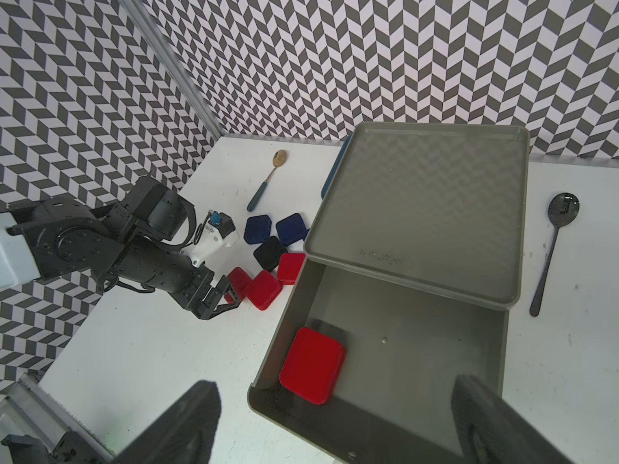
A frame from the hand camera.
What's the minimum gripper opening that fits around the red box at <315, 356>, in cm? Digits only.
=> 5.4
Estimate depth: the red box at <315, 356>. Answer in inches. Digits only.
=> 10.8
